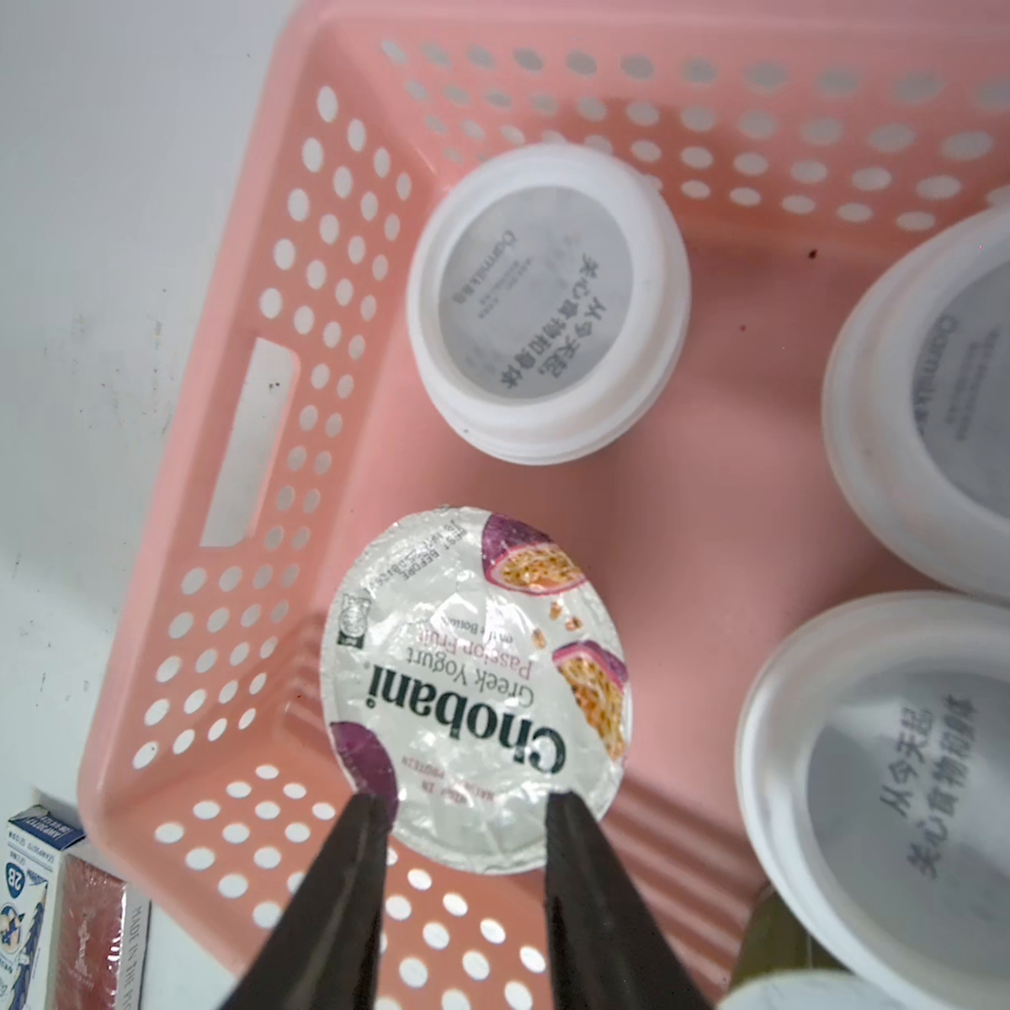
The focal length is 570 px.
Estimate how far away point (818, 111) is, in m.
0.141
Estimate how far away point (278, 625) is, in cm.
23.9
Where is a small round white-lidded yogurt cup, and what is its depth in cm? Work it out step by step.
Location: (546, 310)
Endpoints: (505, 154), (594, 451)
Size in pixels = sqrt((594 - 505)**2 + (451 - 154)**2) = 310 px
Actual size ~ 7.5 cm
Depth = focal length * actual size / size in pixels = 570 * 7.5 / 310 = 13.8 cm
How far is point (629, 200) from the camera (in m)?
0.133
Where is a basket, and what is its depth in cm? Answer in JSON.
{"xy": [821, 128], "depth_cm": 14.5}
